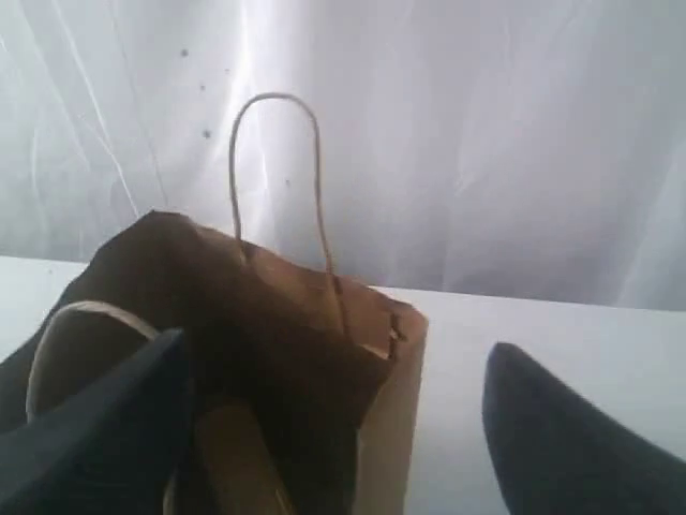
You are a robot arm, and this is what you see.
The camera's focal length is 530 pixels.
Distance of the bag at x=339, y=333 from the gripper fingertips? about 216 mm
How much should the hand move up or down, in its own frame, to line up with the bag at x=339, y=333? down: 103 mm
